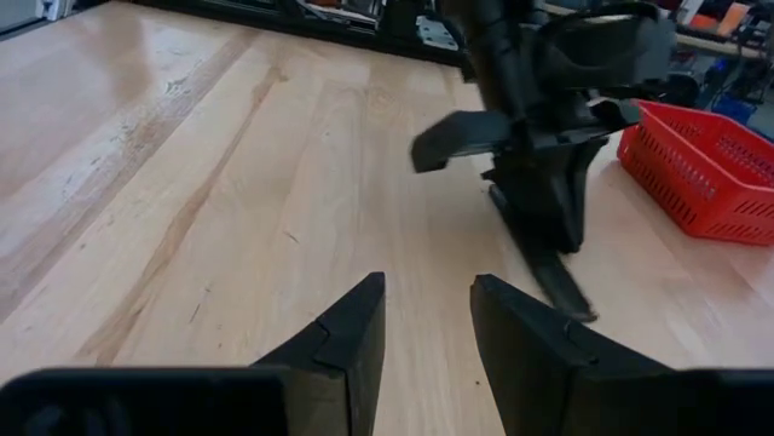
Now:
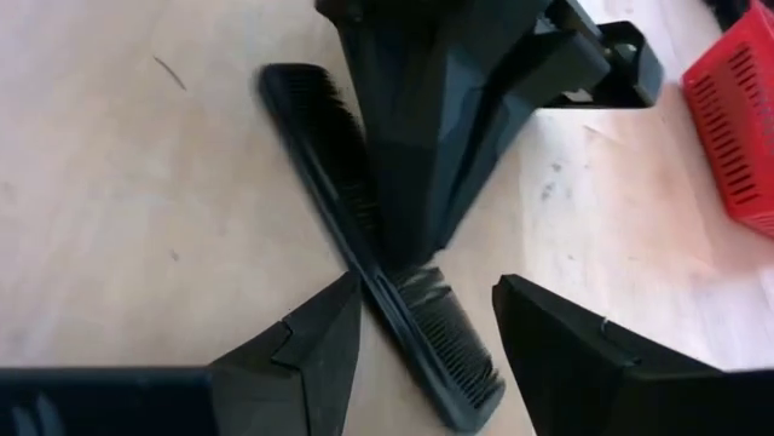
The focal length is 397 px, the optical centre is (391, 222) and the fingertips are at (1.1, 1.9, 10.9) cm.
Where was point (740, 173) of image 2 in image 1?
[679, 203]
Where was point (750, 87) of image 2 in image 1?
[660, 152]
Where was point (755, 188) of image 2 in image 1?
[691, 209]
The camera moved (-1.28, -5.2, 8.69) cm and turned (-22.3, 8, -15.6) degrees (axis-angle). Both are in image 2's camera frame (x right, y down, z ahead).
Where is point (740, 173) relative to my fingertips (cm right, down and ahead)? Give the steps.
Same point in image 1: (679, 203)
Lens distortion: small
With the camera's turn undone = (679, 203) rotated by (22.3, -8, 15.6) degrees = (631, 120)
Disparity in x = 631 - 740 = -109 px
Pixels from centre = 631 - 391 = 240 px
Depth = (focal length * move right - pixels from centre * move ahead) / disparity = (397 * (-1.28) - 240 * 8.69) / (-109) = (-508.16 - 2085.6) / (-109) = -2593.76 / (-109) = 23.8 cm
Right of the camera ~ 21.2 cm
Down from the camera ~ -3.0 cm
Offset = (right, down, depth) - fingertips = (21.2, -3.0, 23.8) - (1.1, 1.9, 10.9) = (20.1, -4.9, 12.9) cm
Between the fingers? no
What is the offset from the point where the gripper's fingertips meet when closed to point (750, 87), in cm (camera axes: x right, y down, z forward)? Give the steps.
Same point in image 1: (660, 152)
Lens distortion: small
With the camera's turn undone = (660, 152) rotated by (22.3, -8, 15.6) degrees = (640, 64)
Disparity in x = 640 - 750 = -110 px
Pixels from centre = 640 - 391 = 249 px
Depth = (focal length * move right - pixels from centre * move ahead) / disparity = (397 * (-1.28) - 249 * 8.69) / (-110) = (-508.16 - 2163.81) / (-110) = -2671.97 / (-110) = 24.3 cm
Right of the camera ~ 22.2 cm
Down from the camera ~ -8.3 cm
Offset = (right, down, depth) - fingertips = (22.2, -8.3, 24.3) - (1.1, 1.9, 10.9) = (21.1, -10.2, 13.4) cm
Between the fingers? no
